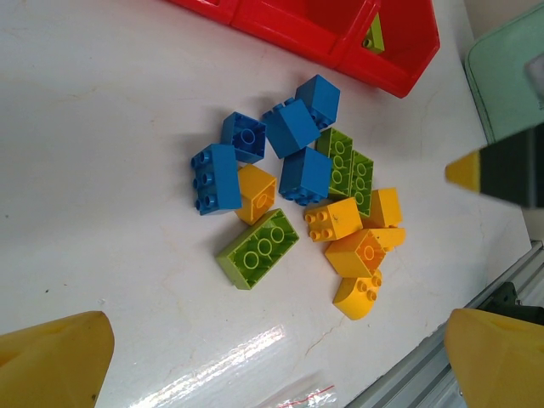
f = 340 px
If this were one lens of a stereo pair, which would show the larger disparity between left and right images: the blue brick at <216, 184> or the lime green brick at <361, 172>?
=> The blue brick
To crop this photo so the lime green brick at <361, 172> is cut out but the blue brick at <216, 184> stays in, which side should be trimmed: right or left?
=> Right
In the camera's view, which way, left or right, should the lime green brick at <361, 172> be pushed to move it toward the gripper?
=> Left
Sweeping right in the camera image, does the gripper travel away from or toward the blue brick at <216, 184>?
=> Away from
